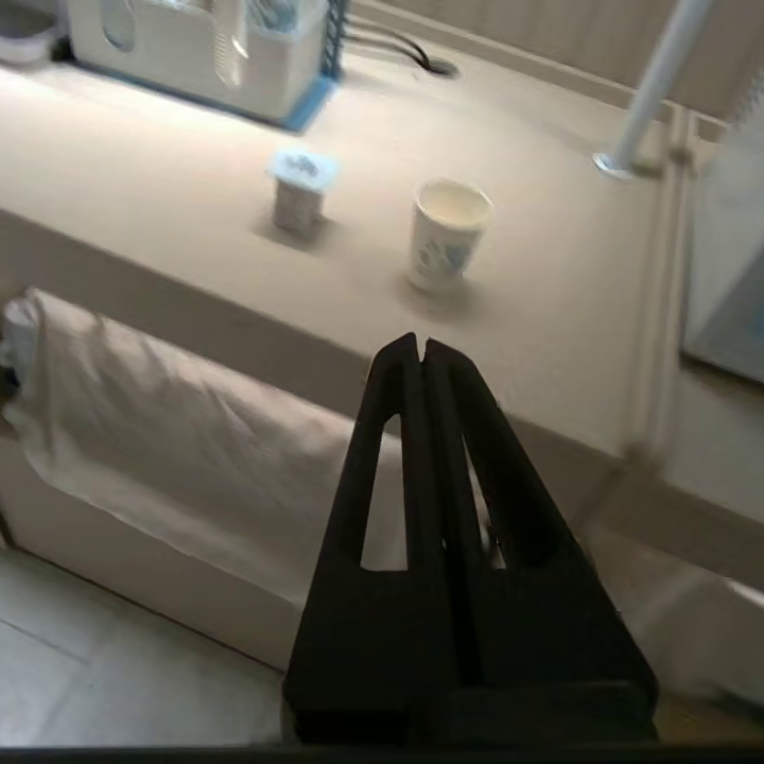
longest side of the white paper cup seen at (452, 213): 3.8 in
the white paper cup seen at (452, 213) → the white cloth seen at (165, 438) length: 22.4 in
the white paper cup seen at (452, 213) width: 2.3 in
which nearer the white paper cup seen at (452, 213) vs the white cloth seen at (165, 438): The white paper cup
